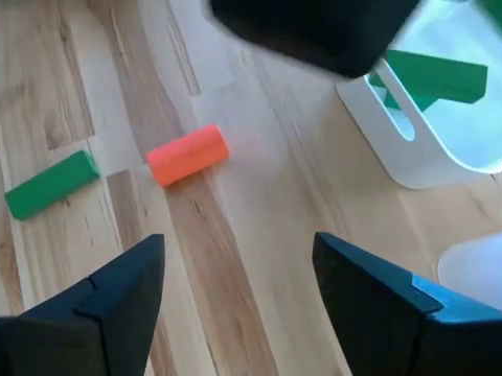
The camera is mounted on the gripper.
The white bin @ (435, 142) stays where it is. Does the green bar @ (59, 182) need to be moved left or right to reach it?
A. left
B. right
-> B. right
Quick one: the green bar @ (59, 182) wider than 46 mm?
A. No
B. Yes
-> A. No
